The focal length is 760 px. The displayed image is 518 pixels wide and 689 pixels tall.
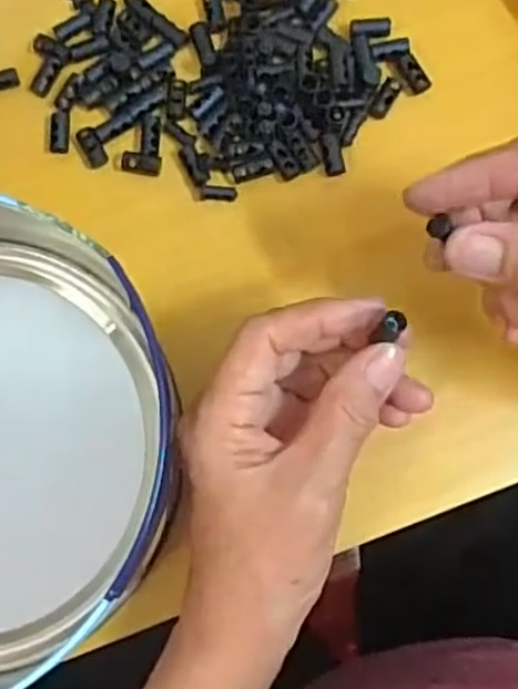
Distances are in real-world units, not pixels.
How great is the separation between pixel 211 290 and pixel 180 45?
121 mm

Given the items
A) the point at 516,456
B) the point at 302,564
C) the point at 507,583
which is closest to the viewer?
the point at 302,564

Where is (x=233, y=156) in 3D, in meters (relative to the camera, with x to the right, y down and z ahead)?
(-0.012, -0.087, 0.350)

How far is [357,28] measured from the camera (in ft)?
1.182

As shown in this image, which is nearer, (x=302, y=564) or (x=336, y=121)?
(x=302, y=564)

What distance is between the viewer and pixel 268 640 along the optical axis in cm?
27.8

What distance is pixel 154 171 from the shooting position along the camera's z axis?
0.350 m

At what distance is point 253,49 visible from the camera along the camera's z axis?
0.347 m

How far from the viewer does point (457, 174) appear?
0.259 metres

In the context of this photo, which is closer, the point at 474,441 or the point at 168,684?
the point at 168,684

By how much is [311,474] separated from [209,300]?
101 mm

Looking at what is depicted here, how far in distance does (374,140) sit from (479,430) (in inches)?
5.49

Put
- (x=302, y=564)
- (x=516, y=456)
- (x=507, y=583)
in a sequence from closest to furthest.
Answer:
1. (x=302, y=564)
2. (x=516, y=456)
3. (x=507, y=583)

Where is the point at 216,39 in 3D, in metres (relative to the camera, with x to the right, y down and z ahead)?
(-0.020, -0.145, 0.357)

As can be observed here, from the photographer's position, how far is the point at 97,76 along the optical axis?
35.1 centimetres

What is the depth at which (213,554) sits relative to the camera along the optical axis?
279 millimetres

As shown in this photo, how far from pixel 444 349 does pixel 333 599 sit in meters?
0.295

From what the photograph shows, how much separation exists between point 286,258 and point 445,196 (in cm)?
10.0

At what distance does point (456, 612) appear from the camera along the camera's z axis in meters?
0.496

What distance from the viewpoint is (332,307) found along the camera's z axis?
0.920ft

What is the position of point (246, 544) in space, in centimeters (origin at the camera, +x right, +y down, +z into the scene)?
(-0.5, 7.0, 27.2)

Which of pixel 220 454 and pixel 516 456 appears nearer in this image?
pixel 220 454
